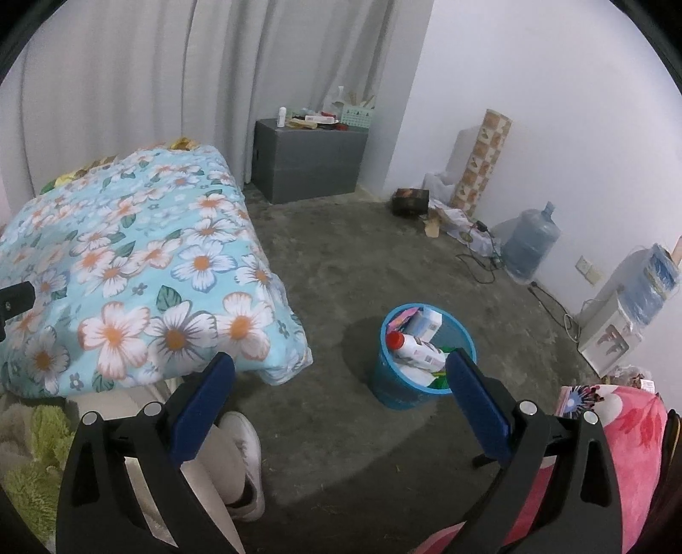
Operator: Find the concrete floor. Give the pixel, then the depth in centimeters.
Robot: column 341, row 256, 109.9 cm
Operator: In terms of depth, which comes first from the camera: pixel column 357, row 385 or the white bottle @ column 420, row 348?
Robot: The white bottle @ column 420, row 348.
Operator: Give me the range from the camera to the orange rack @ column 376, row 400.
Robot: I don't see the orange rack anywhere in the frame.
